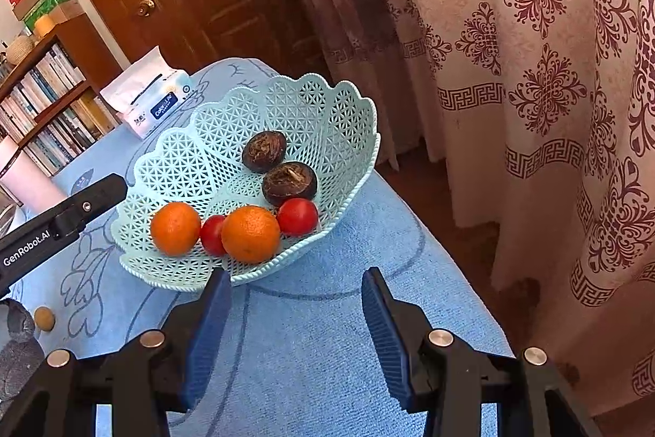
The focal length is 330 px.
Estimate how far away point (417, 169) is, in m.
1.103
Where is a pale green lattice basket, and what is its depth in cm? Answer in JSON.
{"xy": [194, 164], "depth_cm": 30.6}
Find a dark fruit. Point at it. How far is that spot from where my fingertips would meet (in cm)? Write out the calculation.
Where the fingertips would meet: pixel (296, 284), depth: about 12.9 cm
Dark fruit: pixel (265, 150), depth: about 27.6 cm
Ahead = object depth - fingertip depth = 27.6 - 12.9 = 14.7 cm
Right of the fingertips: about -2.5 cm
Down from the fingertips: about -7.3 cm
Total distance = sqrt(ahead^2 + right^2 + down^2) = sqrt(14.7^2 + (-2.5)^2 + (-7.3)^2) = 16.6 cm
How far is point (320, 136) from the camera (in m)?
0.275
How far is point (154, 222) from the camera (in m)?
0.223
